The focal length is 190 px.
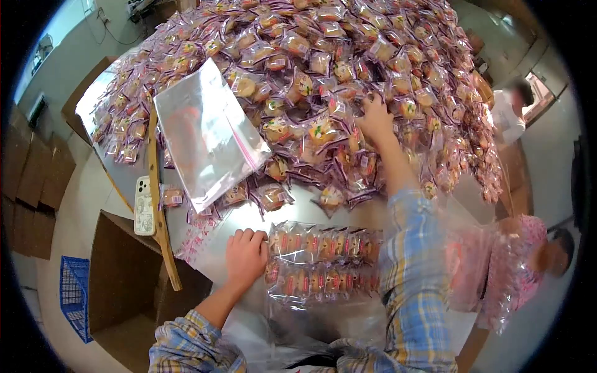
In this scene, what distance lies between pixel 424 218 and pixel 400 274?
0.09 m

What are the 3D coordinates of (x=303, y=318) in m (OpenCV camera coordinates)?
(0.019, 0.307, 0.363)

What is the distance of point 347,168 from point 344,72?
251 millimetres

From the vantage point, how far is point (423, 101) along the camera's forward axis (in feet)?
1.41

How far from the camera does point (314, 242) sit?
1.324 feet

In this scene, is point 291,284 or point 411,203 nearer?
point 411,203

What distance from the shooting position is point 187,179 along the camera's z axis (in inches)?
16.06

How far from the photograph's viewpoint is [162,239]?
386mm

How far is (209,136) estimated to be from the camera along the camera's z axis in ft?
1.32

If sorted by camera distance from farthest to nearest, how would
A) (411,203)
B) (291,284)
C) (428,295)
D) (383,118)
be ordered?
1. (383,118)
2. (291,284)
3. (411,203)
4. (428,295)

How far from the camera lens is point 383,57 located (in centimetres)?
38.5

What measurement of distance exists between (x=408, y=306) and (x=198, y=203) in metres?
0.44

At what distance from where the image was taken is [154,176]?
16.60 inches

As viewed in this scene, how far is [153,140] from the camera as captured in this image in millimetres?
444

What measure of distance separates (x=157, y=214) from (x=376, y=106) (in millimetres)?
626

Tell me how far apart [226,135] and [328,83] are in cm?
27.4

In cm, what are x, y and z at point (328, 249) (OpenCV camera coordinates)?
(7.5, 14.5, 40.7)

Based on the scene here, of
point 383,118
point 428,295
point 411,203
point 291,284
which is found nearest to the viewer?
point 428,295

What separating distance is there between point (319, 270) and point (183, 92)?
1.945ft

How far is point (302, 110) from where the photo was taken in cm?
54.1

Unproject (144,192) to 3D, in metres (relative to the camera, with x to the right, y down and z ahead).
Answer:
(-0.426, 0.022, 0.420)

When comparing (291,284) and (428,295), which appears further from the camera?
(291,284)
